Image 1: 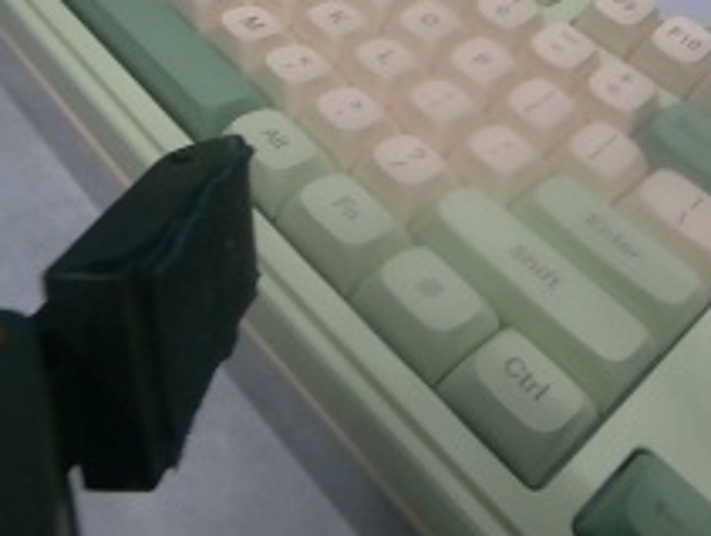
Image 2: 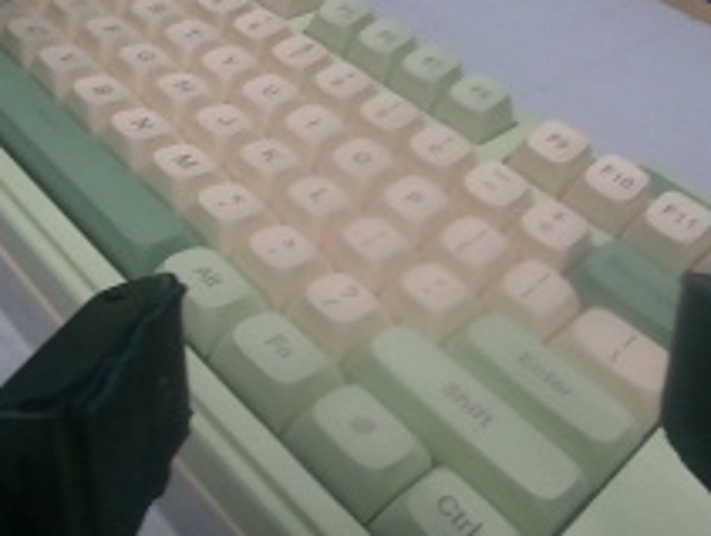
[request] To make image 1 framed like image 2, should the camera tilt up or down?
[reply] Up.
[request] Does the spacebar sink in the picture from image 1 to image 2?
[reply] Yes.
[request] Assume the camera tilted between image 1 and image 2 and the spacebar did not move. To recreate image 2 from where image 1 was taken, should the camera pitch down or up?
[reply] Up.
